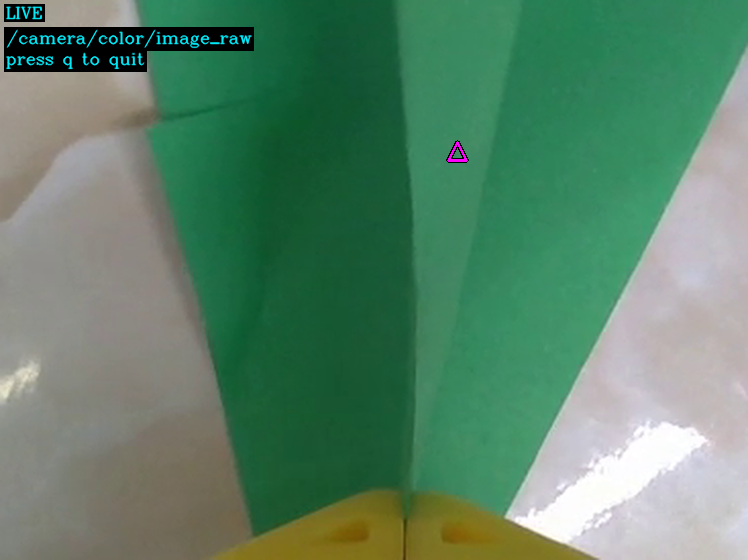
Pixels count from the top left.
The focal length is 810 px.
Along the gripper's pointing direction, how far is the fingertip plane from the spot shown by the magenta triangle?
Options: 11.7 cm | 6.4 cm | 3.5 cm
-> 3.5 cm
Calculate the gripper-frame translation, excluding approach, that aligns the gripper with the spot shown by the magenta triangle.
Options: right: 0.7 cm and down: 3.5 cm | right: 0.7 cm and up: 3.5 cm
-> right: 0.7 cm and up: 3.5 cm
